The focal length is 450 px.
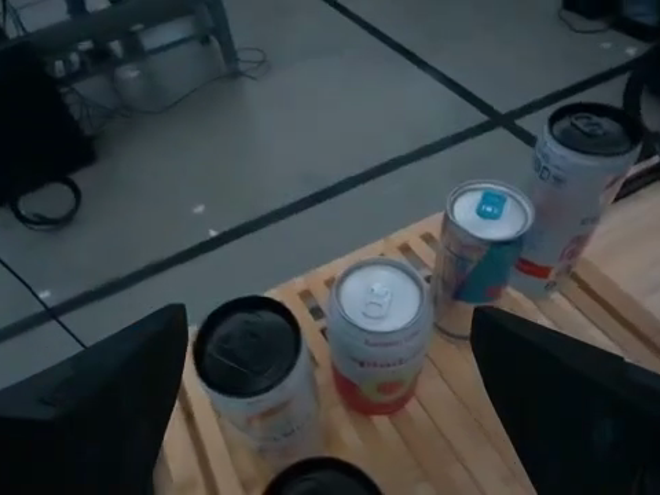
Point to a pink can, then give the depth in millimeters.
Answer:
[378, 330], 246 millimeters

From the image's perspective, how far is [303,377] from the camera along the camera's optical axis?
0.685 ft

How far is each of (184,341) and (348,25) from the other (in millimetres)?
3080

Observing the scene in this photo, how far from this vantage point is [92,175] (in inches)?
80.08

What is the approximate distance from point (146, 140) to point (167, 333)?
7.687 feet

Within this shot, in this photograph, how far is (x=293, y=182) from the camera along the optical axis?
1938 mm

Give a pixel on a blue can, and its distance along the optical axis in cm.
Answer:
(487,255), 27.6 cm

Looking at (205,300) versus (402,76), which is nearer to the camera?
(205,300)

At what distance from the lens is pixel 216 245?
1722mm

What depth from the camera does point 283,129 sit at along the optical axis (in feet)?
7.160

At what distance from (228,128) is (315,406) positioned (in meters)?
2.136

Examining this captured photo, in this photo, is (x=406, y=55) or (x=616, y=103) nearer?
(x=616, y=103)

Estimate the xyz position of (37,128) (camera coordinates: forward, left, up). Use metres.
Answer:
(1.808, 1.251, 0.510)

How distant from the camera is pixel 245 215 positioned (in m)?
1.824

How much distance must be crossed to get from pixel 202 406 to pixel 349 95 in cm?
219.8

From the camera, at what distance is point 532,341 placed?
8.7cm

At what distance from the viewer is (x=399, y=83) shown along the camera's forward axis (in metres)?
2.374

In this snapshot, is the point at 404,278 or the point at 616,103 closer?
the point at 404,278

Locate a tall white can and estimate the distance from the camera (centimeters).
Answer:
(576, 179), 28.5 centimeters

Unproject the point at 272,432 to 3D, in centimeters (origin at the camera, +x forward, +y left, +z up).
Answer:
(22.4, 2.9, -9.4)
